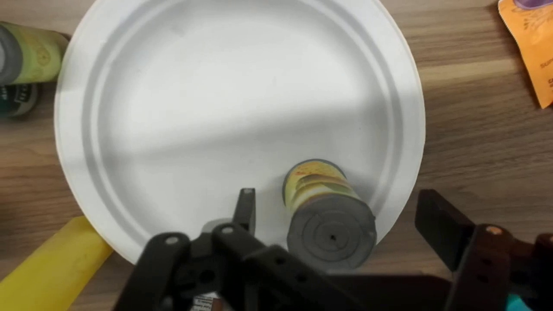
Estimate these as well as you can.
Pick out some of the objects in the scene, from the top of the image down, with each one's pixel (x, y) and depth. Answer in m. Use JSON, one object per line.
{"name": "yellow cylindrical container", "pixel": [28, 55], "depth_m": 0.150}
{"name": "teal object", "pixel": [17, 100], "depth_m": 0.177}
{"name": "white paper plate", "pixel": [165, 110], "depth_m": 0.198}
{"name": "yellow cylindrical container", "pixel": [331, 227], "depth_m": 0.154}

